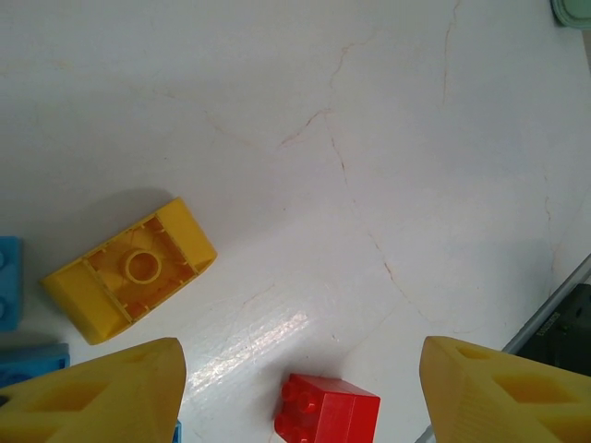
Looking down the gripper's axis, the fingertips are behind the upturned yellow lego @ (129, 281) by 47 mm.
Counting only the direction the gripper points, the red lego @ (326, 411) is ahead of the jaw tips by 46 mm.
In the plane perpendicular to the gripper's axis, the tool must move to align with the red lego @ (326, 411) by 13 mm right and 83 mm down.
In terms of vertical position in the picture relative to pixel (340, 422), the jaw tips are further up.
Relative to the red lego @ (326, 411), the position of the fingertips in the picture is higher.
